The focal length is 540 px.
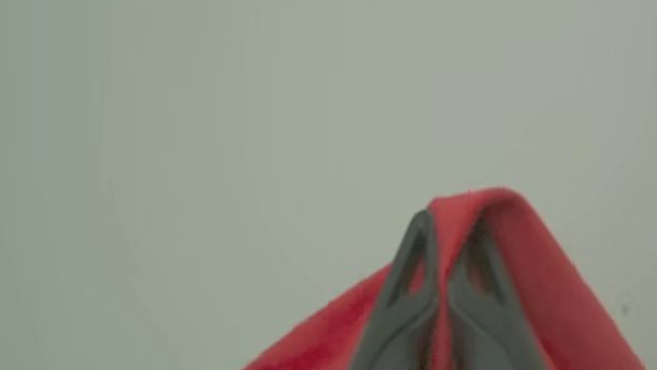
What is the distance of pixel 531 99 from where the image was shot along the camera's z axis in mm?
407

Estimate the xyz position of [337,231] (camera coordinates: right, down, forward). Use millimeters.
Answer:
(8, 39, 454)

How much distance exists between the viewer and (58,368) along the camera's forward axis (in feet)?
1.71

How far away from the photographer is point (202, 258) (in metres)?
0.48

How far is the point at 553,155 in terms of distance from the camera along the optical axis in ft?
1.33

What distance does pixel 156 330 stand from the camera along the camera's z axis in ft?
1.63

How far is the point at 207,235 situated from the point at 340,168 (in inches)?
5.11

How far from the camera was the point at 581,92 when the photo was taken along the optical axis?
15.60 inches

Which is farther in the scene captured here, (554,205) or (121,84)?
(121,84)

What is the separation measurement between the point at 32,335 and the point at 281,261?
0.787 ft

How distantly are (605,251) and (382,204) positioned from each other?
18.7 cm

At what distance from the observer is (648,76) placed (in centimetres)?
38.2

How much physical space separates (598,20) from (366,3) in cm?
18.9

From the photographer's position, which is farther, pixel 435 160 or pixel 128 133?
pixel 128 133

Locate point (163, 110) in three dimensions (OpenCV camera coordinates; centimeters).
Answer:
(-13.9, -6.5, 48.9)

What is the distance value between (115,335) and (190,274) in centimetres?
8.9

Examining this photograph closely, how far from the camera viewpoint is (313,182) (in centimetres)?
45.8

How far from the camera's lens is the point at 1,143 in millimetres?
526

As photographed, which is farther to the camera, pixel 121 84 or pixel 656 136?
pixel 121 84

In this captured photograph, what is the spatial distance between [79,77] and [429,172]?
0.32 meters

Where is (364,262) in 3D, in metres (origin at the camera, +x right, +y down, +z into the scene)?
(0.031, 0.065, 0.450)
